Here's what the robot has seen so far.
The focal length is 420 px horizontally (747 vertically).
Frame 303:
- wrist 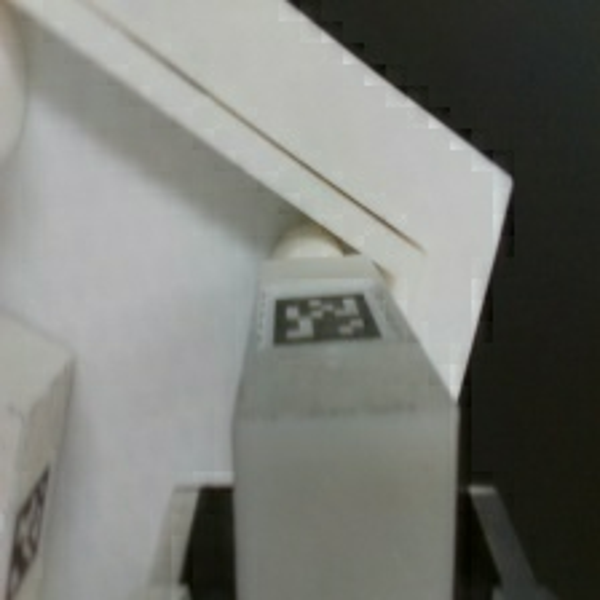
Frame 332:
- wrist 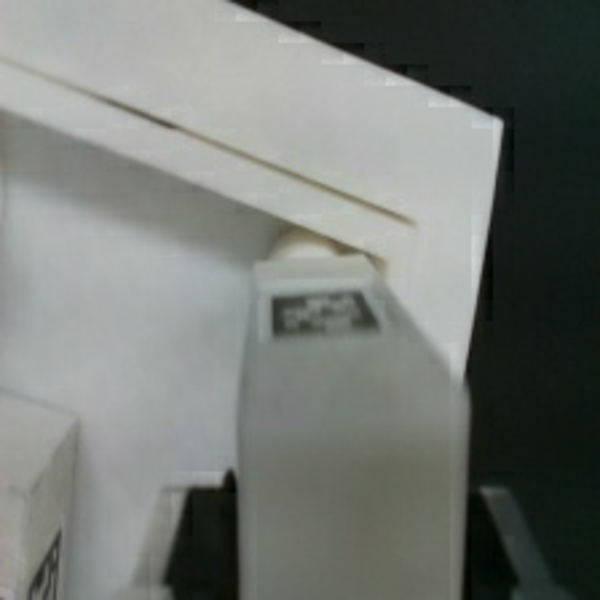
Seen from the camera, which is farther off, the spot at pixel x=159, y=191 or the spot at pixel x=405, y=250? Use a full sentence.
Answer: Seen from the camera, of the spot at pixel x=159, y=191 and the spot at pixel x=405, y=250 the further one is the spot at pixel x=159, y=191.
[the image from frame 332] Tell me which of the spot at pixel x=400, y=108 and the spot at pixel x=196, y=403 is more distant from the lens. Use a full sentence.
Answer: Of the spot at pixel x=400, y=108 and the spot at pixel x=196, y=403, the one sitting further away is the spot at pixel x=196, y=403.
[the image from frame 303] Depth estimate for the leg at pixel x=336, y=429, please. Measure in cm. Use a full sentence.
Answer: Seen from the camera, the leg at pixel x=336, y=429 lies at a depth of 5.6 cm.
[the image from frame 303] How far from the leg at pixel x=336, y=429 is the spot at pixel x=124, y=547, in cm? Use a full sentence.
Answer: In the real scene, the spot at pixel x=124, y=547 and the leg at pixel x=336, y=429 are separated by 13.1 cm, point to point.
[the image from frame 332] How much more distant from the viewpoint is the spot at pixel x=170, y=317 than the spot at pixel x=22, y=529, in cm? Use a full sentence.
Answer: The additional distance from the camera to the spot at pixel x=170, y=317, beyond the spot at pixel x=22, y=529, is 2.8 cm.
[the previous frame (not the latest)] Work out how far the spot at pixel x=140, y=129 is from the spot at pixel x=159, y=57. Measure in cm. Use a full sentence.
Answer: Measured point to point, the spot at pixel x=140, y=129 and the spot at pixel x=159, y=57 are 3.2 cm apart.
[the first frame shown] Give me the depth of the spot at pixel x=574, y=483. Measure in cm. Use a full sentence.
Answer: The estimated depth of the spot at pixel x=574, y=483 from the camera is 17.1 cm.
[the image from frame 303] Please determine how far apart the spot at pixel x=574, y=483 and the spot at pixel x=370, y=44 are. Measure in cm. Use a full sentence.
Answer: In the real scene, the spot at pixel x=574, y=483 and the spot at pixel x=370, y=44 are separated by 12.8 cm, point to point.
